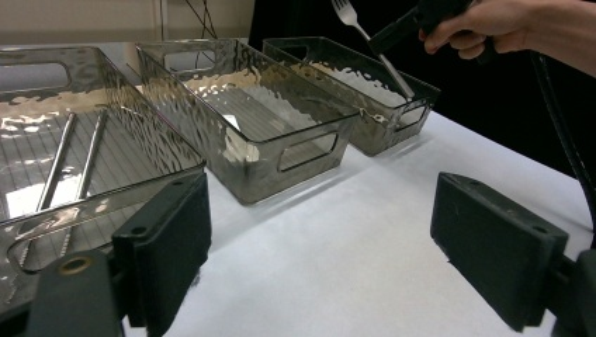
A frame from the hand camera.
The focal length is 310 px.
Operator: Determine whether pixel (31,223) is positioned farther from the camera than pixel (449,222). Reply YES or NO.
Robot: YES
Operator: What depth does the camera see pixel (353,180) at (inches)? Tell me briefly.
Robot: Along the camera's viewing axis, pixel (353,180) is 14.7 inches out.
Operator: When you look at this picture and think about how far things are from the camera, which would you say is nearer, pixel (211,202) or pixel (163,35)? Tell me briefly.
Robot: Checking pixel (211,202) against pixel (163,35), the one with less depth is pixel (211,202).
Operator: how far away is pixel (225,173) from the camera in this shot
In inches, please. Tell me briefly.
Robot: In this image, the depth of pixel (225,173) is roughly 12.1 inches.
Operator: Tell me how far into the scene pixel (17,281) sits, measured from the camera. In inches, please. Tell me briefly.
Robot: The depth of pixel (17,281) is 6.8 inches.
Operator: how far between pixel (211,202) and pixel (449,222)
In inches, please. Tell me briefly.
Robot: distance from pixel (211,202) to pixel (449,222) is roughly 9.6 inches
